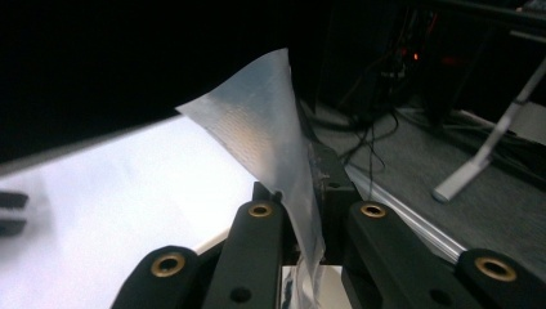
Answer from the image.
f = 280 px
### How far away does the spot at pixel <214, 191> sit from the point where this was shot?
Approximately 43cm.

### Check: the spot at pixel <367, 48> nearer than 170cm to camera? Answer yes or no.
Yes.

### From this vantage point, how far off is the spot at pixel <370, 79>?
Approximately 142cm.

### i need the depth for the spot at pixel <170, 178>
Approximately 44cm.

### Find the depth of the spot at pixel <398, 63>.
Approximately 157cm.

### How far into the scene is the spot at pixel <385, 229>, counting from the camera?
Approximately 6cm.

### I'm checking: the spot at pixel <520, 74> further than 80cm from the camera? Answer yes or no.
Yes.

